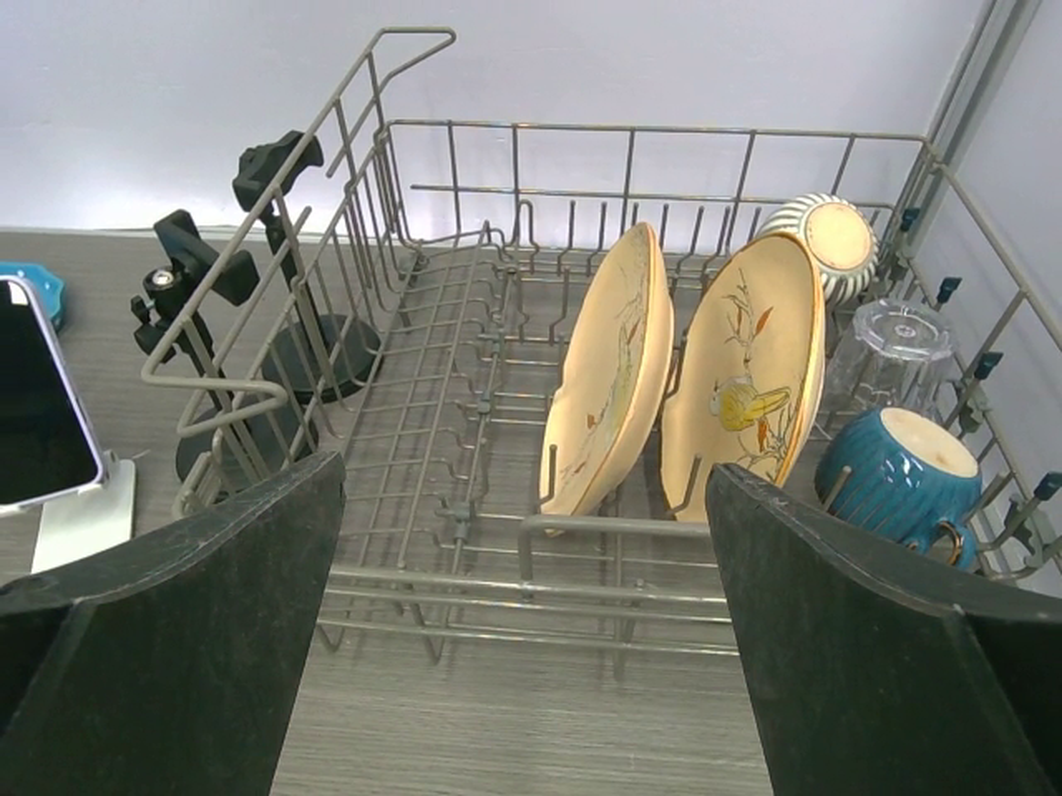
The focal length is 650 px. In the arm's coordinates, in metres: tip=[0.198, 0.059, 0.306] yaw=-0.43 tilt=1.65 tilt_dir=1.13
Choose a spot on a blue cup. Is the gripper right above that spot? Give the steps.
Blue cup: at (913, 488)
Where the gripper would land: below the picture
Gap right in the picture ≈ 0.212 m
Gap up in the picture ≈ 0.127 m
Picture right, in the arm's axes = (cos(yaw), sin(yaw)) = (cos(-0.43), sin(-0.43)) = (0.909, -0.417)
Picture up, in the arm's axes = (-sin(yaw), cos(yaw)) = (0.417, 0.909)
Move = gap right · picture right + gap up · picture up = 0.212 · (0.909, -0.417) + 0.127 · (0.417, 0.909) = (0.246, 0.027) m
New position = tip + move = (0.198, 0.059) + (0.246, 0.027) = (0.444, 0.086) m
Distance to move = √(0.246² + 0.027²) = 0.247 m
Lined up (within 0.02 m)? 0.247 ≥ 0.02, so no
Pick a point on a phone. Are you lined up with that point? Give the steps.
Phone: at (50, 448)
Where the gripper would land: below the picture
Gap right in the picture ≈ -0.331 m
Gap up in the picture ≈ 0.187 m
Picture right, in the arm's axes = (cos(yaw), sin(yaw)) = (cos(-0.43), sin(-0.43)) = (0.909, -0.417)
Picture up, in the arm's axes = (-sin(yaw), cos(yaw)) = (0.417, 0.909)
Move = gap right · picture right + gap up · picture up = -0.331 · (0.909, -0.417) + 0.187 · (0.417, 0.909) = (-0.223, 0.308) m
New position = tip + move = (0.198, 0.059) + (-0.223, 0.308) = (-0.025, 0.367) m
Distance to move = √((-0.223)² + 0.308²) = 0.380 m
Lined up (within 0.02 m)? 0.380 ≥ 0.02, so no
